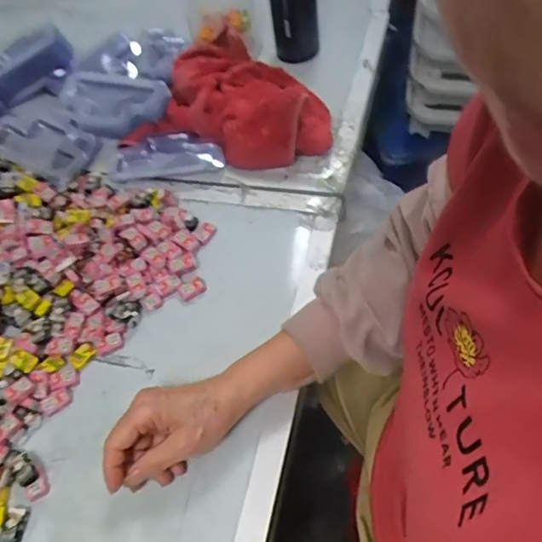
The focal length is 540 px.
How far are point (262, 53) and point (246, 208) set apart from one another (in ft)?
0.92

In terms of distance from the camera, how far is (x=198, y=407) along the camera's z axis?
437 millimetres

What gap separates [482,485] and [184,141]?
540 millimetres

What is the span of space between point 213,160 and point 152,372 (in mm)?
265

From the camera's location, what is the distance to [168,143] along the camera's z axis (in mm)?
679

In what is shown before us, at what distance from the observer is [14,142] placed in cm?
67.7

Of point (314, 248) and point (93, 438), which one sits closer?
point (93, 438)

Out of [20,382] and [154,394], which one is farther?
[20,382]

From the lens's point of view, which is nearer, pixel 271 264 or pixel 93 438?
pixel 93 438

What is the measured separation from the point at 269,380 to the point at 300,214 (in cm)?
21.9

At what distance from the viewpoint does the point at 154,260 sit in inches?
22.59

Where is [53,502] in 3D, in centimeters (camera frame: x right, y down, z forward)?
(-18.6, 19.8, 45.8)

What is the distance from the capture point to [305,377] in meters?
0.47

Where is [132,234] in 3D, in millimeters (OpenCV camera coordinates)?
(-151, -40, 585)

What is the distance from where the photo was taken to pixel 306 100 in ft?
1.98

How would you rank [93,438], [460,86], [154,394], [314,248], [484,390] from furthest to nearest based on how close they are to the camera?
[460,86] → [314,248] → [93,438] → [154,394] → [484,390]

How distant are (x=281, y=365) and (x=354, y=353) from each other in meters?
0.06

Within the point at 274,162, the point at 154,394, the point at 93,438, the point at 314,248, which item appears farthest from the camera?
the point at 274,162

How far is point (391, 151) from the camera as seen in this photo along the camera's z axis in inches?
37.55

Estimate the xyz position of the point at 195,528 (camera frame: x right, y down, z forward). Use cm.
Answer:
(-6.0, 20.7, 42.9)

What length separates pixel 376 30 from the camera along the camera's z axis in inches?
30.18

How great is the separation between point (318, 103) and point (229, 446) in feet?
1.29

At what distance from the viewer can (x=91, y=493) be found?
1.503ft
